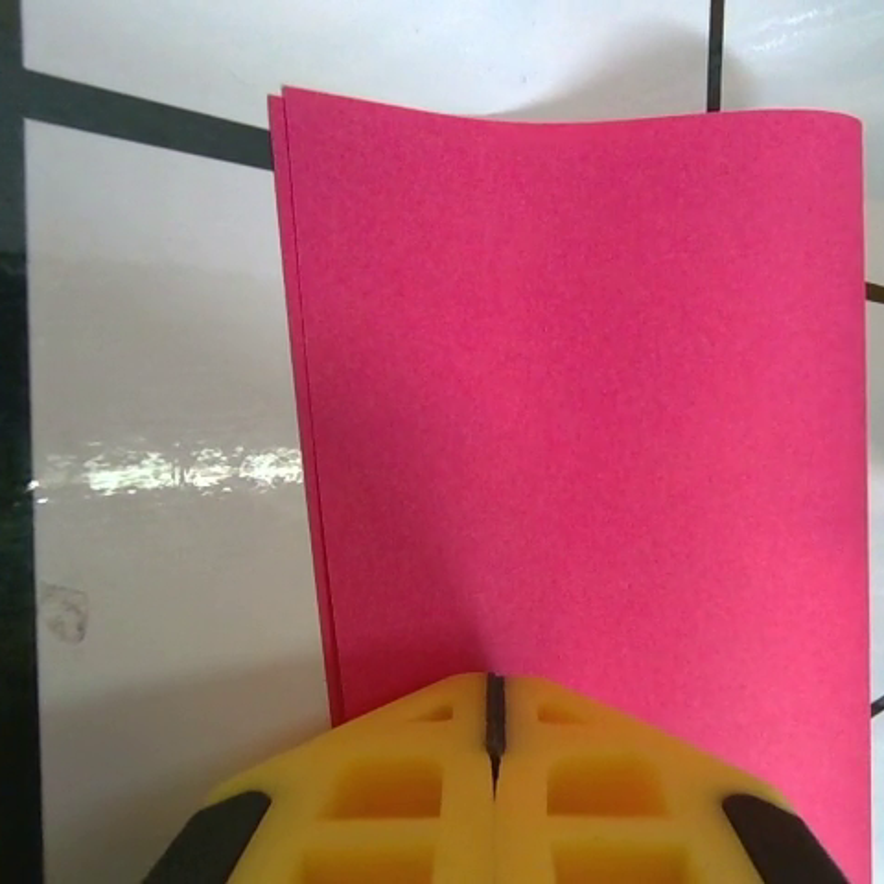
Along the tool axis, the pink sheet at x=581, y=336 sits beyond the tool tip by 2.8cm.
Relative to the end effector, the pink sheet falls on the right.
